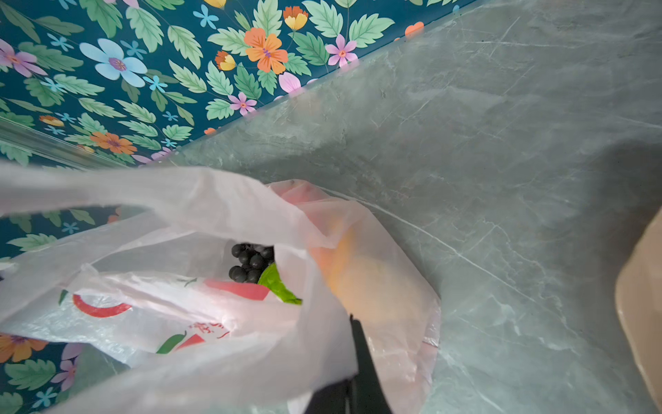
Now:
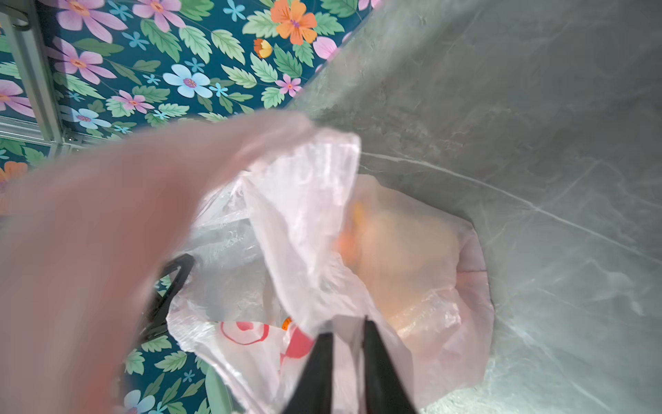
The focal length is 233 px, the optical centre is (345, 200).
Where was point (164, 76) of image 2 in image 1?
[83, 45]
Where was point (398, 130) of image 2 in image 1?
[355, 174]
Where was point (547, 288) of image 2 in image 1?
[464, 317]
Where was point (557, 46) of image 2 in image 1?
[473, 143]
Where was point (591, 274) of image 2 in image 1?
[491, 306]
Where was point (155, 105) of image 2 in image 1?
[51, 72]
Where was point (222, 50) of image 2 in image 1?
[176, 47]
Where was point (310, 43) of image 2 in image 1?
[276, 74]
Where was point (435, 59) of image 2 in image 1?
[390, 125]
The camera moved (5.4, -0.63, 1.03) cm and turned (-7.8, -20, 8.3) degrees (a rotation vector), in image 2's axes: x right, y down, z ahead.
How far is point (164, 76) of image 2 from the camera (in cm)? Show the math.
In image 1: (83, 45)
Lens distortion: small, but non-square pixels can throw off triangulation
Estimated depth: about 47.6 cm
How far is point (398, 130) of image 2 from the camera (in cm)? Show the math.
In image 1: (355, 174)
Lens distortion: small
With the camera's turn undone = (355, 174) rotated by (7.8, 20, -8.3) degrees = (436, 130)
Disparity in x = 436 - 398 = 38 px
Pixels from centre = 436 - 345 = 91 px
Depth = (focal length * move right - pixels from centre * move ahead) / disparity = (233 * 5.4 - 91 * 1.03) / 38 = (1258.2 - 93.73) / 38 = 1164.47 / 38 = 30.6 cm
